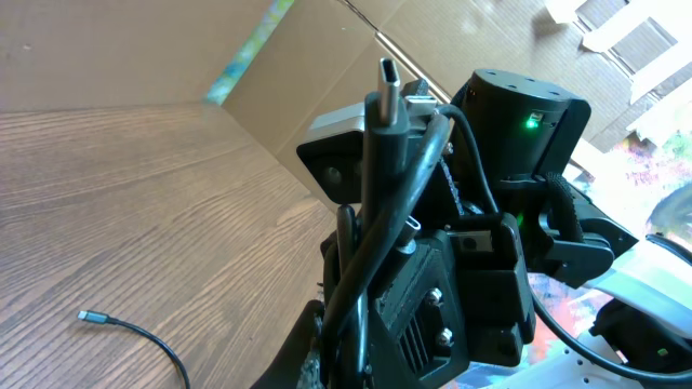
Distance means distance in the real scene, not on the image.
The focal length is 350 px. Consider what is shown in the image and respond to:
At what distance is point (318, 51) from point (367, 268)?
0.915m

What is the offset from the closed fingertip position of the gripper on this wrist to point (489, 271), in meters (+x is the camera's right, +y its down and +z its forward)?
(0.066, 0.001, 0.065)

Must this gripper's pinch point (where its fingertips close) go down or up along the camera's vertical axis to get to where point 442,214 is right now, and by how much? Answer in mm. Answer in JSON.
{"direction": "up", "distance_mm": 24}

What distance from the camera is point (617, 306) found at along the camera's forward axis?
39.4 cm

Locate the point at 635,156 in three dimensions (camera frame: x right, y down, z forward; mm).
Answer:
(670, -90, 808)

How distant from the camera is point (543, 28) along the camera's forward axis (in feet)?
2.544

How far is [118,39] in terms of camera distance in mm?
561

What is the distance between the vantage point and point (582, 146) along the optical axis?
0.828 m

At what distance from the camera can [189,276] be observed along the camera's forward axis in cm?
52.2

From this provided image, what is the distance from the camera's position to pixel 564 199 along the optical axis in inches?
8.59

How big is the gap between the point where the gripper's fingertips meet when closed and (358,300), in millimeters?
19

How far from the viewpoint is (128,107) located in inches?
27.47

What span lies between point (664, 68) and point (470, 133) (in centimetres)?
85.1

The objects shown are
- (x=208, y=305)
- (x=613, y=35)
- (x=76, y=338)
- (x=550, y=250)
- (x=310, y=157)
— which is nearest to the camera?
(x=310, y=157)

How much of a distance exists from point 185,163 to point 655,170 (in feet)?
3.429

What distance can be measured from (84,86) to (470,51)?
78.2cm

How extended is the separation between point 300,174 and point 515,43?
62.8 cm

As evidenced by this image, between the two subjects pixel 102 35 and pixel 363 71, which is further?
pixel 363 71

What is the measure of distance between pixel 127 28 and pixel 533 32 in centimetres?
80.9

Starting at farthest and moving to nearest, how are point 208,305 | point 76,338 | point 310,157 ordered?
point 208,305, point 76,338, point 310,157

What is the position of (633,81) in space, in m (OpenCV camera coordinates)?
(0.624, -0.247, 0.759)

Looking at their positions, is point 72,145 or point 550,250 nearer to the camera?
point 550,250

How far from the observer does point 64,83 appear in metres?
0.542

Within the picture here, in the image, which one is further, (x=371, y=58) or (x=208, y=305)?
(x=371, y=58)

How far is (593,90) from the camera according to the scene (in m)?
0.784

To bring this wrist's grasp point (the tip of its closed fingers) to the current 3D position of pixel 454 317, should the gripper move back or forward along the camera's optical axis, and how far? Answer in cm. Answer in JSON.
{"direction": "forward", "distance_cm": 6.1}

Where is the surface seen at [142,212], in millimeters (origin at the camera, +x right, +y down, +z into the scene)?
(-319, 27, 543)
